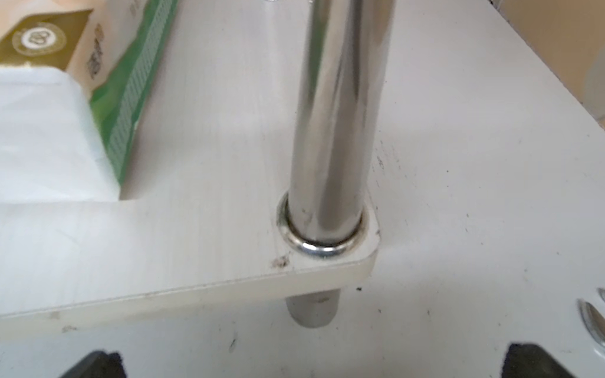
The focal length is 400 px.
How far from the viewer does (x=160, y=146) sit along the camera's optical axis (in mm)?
158

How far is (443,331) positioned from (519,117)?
17.5cm

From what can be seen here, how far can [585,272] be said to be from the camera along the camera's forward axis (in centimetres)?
21.5

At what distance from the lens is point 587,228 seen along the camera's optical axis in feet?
0.766

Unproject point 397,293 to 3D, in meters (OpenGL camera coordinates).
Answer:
(0.047, -0.047, -0.200)

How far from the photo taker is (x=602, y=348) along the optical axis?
7.47 inches

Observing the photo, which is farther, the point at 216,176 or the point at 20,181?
the point at 216,176

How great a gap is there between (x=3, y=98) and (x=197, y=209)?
0.064m

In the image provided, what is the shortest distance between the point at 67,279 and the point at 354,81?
0.333ft

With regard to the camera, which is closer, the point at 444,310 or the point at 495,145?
the point at 444,310

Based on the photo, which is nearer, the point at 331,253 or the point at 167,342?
the point at 331,253

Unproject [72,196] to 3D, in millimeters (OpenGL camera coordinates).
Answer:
(-76, -2, -131)

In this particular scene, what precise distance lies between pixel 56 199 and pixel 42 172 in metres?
0.014

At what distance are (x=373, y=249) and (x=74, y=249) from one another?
0.314 feet

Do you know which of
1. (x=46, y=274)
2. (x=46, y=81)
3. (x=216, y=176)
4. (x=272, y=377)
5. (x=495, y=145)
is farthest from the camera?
(x=495, y=145)

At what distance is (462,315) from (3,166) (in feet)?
0.634

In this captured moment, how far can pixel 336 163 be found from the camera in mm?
105

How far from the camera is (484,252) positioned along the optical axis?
217 mm

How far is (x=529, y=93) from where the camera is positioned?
306 millimetres

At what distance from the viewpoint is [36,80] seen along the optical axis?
98 mm

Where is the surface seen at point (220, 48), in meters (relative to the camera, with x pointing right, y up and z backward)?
(-0.043, 0.070, -0.204)

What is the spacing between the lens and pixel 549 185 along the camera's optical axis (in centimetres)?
25.1

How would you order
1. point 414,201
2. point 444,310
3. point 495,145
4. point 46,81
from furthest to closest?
point 495,145 > point 414,201 > point 444,310 > point 46,81
